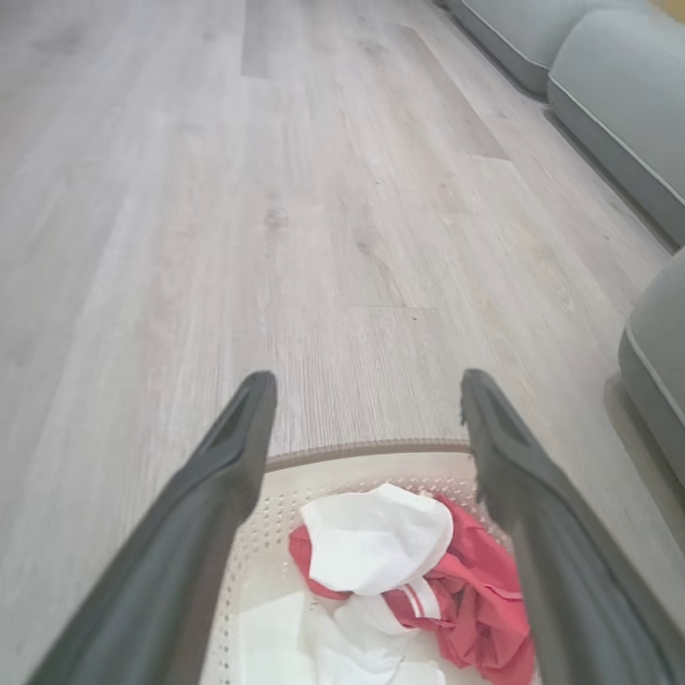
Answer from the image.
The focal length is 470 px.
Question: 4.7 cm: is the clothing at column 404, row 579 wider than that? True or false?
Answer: True

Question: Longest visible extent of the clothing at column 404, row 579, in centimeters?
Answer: ~12.7 cm

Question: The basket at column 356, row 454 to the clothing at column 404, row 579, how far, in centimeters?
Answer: ~11.7 cm

